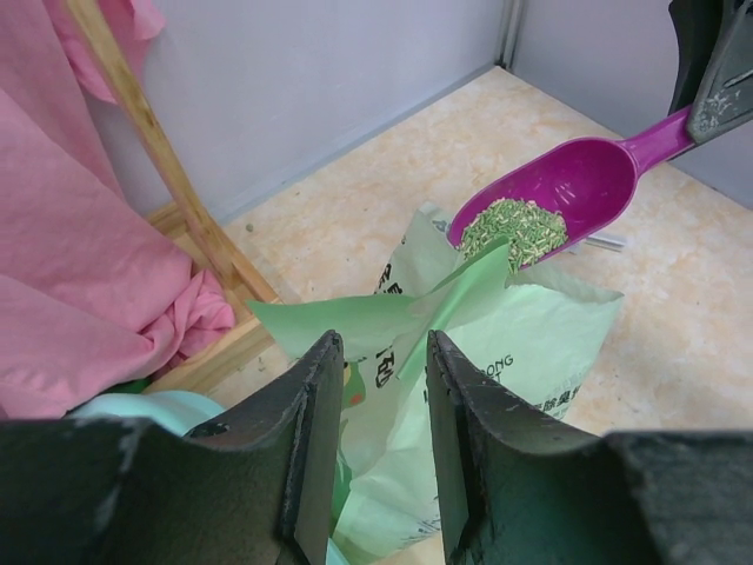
The horizontal offset in the image from the tool tip to the pink garment at [102, 303] is 27.0 cm to the left.
The side-to-side move that centers the gripper on the pale green bag at [534, 326] is 9.1 cm to the right.
Moving straight along its axis, the tool tip reaches the level of the pale green bag at [534, 326] after 7.9 cm.
Straight-line range from the fingertips to the magenta scoop at [584, 181]: 21.0 cm.
